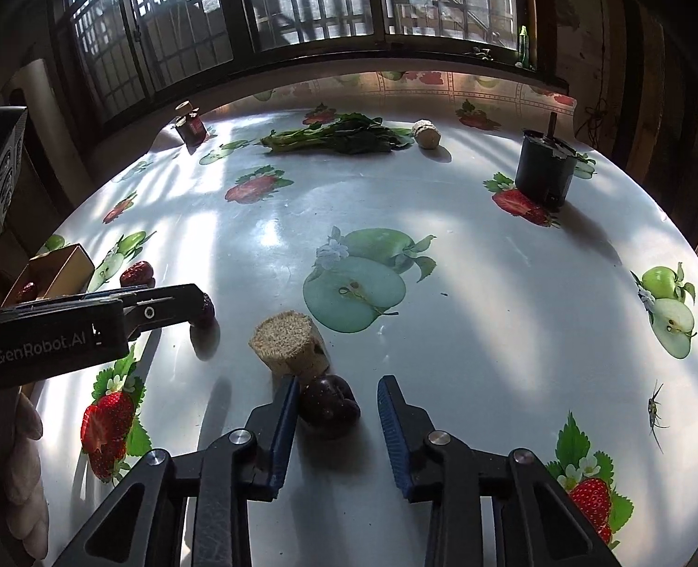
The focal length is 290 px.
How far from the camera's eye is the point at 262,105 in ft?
1.62

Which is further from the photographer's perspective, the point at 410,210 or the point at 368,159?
the point at 368,159

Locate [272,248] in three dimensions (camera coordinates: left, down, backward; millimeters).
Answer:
(55, -26, -202)

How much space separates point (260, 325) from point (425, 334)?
8.3 cm

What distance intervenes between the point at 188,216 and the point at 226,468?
268mm

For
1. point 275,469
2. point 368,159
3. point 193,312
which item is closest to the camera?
point 275,469

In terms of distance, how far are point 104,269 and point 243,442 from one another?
288 millimetres

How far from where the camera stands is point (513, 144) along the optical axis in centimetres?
32.9

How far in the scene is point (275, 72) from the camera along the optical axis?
928 millimetres

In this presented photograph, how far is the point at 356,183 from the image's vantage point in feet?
0.84

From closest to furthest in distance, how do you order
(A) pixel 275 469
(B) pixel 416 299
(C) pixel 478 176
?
(A) pixel 275 469
(B) pixel 416 299
(C) pixel 478 176

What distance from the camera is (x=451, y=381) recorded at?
4.88 inches

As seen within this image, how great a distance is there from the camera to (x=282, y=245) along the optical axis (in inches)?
7.97

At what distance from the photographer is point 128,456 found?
0.10 m

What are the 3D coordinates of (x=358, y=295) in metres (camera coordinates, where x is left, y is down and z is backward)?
(-0.005, 0.007, -0.165)

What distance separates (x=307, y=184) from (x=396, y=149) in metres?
0.12

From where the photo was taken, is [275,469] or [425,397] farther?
[425,397]

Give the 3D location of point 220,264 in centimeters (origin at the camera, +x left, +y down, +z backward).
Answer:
(9.5, -1.6, -19.7)

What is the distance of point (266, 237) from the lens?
0.696 feet

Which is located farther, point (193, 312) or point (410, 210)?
point (410, 210)

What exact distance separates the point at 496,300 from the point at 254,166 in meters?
0.30

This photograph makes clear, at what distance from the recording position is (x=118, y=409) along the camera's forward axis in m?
0.12

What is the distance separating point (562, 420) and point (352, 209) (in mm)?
204
